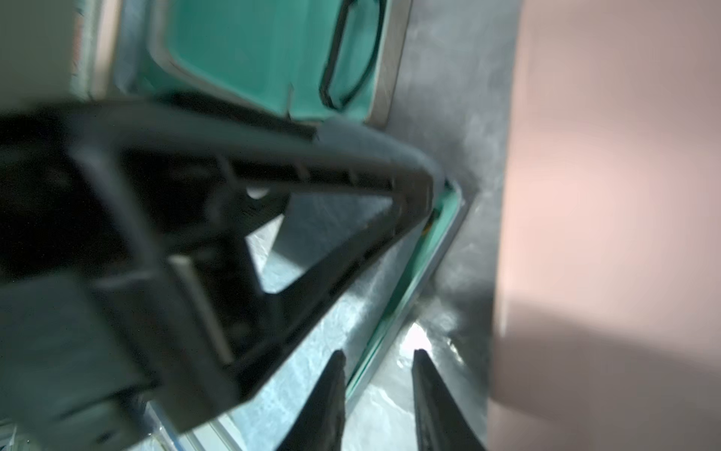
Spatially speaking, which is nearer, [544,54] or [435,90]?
[544,54]

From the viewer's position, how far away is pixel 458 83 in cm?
11.9

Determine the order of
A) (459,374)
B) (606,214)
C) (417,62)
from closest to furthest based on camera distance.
1. (606,214)
2. (459,374)
3. (417,62)

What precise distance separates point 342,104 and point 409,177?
0.263ft

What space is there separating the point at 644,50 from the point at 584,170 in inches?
1.17

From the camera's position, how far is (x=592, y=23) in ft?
0.225

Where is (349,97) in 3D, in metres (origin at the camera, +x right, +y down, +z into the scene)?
(-0.009, -0.064, 0.141)

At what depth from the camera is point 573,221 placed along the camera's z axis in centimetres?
6.8

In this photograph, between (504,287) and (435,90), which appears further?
(435,90)

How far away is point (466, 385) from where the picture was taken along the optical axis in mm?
107

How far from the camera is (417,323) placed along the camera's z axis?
121 millimetres

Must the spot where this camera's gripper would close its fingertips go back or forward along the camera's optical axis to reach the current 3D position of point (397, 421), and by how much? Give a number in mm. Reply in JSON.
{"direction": "forward", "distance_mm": 27}

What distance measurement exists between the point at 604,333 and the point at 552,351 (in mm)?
13

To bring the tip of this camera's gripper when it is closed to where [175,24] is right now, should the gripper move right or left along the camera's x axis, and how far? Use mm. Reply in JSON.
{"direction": "left", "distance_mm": 85}

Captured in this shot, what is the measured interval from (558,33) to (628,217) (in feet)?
0.169

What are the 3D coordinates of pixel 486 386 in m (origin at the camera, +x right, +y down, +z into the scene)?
(0.048, 0.062, 0.102)

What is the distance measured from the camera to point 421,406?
0.228 ft

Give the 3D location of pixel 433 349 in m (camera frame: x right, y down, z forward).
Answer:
(0.031, 0.055, 0.116)

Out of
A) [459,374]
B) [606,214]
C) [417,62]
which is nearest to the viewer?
[606,214]

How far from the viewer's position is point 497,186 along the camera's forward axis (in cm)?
10.6

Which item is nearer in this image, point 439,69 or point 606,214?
point 606,214

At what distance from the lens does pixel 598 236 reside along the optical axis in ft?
0.212

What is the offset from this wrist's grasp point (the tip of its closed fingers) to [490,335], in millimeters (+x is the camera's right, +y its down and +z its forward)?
(50, -7, 8)

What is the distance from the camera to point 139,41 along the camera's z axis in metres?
0.140

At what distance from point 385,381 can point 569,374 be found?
8.4 centimetres

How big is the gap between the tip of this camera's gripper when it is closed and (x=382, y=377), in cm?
4.1

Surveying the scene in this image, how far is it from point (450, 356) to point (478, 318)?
0.068 ft
